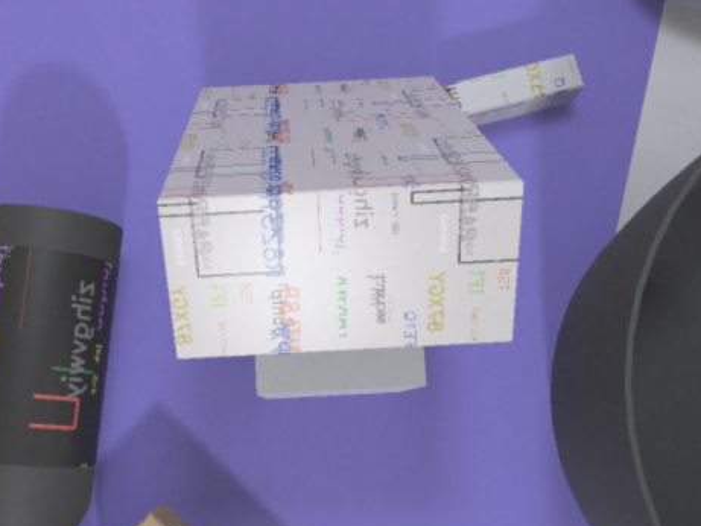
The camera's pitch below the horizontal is 79°.
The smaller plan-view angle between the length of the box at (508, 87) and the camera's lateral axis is 15°.
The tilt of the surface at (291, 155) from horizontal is 57°.
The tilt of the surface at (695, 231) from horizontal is 0°.
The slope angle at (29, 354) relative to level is 13°.
